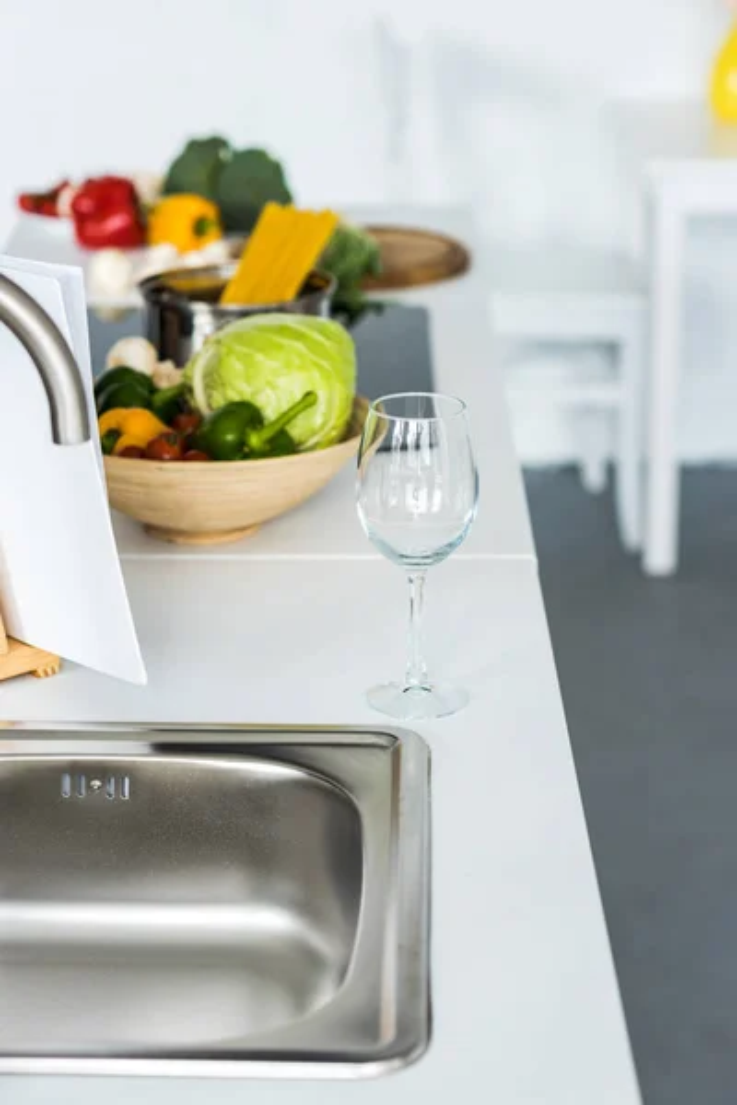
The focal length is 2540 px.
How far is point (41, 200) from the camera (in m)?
3.59
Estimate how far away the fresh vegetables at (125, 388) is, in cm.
221.3
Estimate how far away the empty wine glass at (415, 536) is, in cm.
176.9
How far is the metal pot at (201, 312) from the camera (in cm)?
245.9
